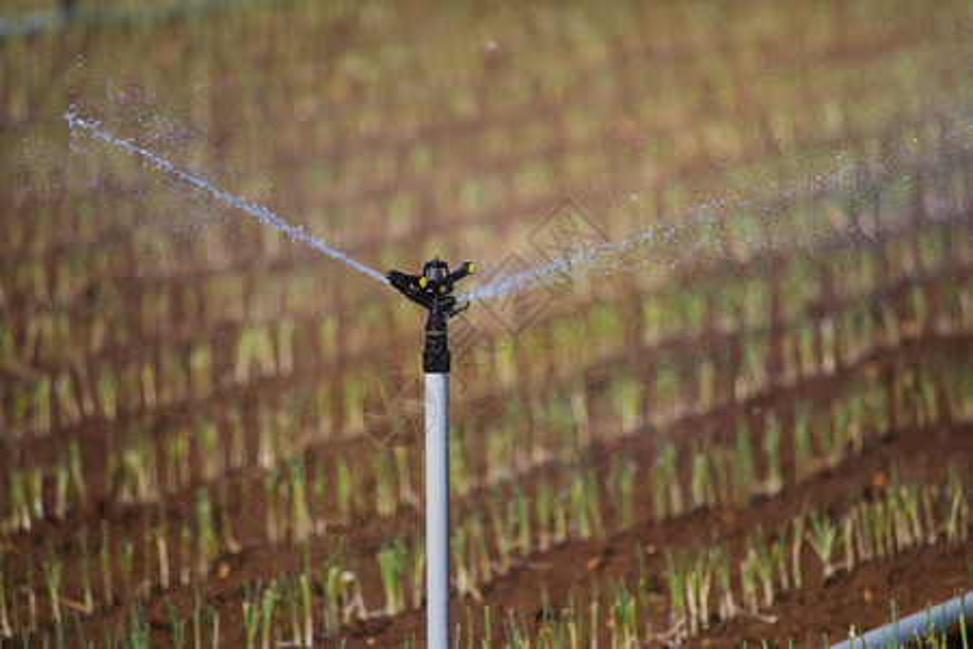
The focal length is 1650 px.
Question: Which of the surface at (656,466) and the sprinkler pivot fitting is at the greater distance from the camera?
Answer: the surface at (656,466)

Question: how far away is the surface at (290,461) from the camera in this shot
Answer: Approximately 247 centimeters.

Question: Please report the distance between the lens and the surface at (868,548).
Answer: 234 centimeters from the camera.

Question: What depth does the camera see the surface at (494,226) at?
Answer: That's 266 centimeters.

